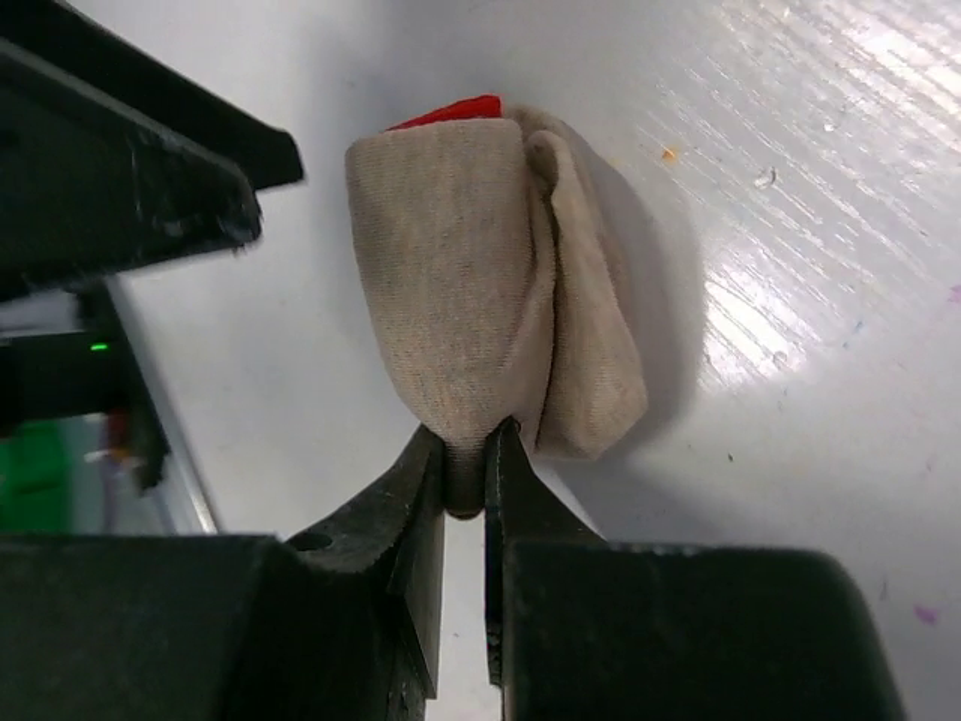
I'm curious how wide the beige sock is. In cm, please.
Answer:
5.7 centimeters.
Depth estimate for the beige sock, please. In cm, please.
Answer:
12.2 centimeters.
